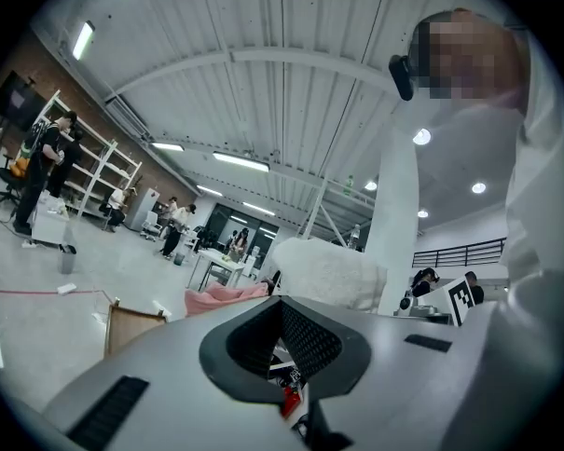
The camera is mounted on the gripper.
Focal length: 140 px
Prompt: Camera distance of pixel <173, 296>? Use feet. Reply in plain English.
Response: About 6 ft from the camera.

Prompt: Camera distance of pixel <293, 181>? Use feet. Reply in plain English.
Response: It's about 10 ft away.

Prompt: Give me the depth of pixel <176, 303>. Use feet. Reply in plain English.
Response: 5 ft.

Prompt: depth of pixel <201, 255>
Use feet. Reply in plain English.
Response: Around 8 ft.

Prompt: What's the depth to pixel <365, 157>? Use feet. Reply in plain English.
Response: Looks like 6 ft.

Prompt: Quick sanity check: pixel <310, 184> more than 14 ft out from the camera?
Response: Nope

